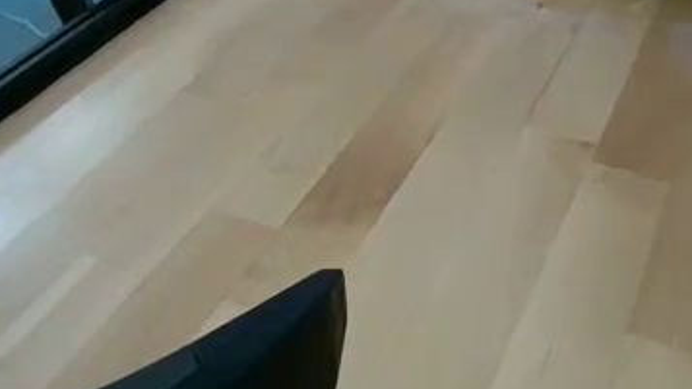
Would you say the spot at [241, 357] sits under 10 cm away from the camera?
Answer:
yes
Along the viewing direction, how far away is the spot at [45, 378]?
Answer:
about 32.0 cm
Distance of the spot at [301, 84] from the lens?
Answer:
about 44.2 cm
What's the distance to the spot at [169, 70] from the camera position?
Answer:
about 48.2 cm
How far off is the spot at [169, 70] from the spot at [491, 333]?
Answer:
about 31.7 cm
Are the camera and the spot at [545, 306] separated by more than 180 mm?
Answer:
yes
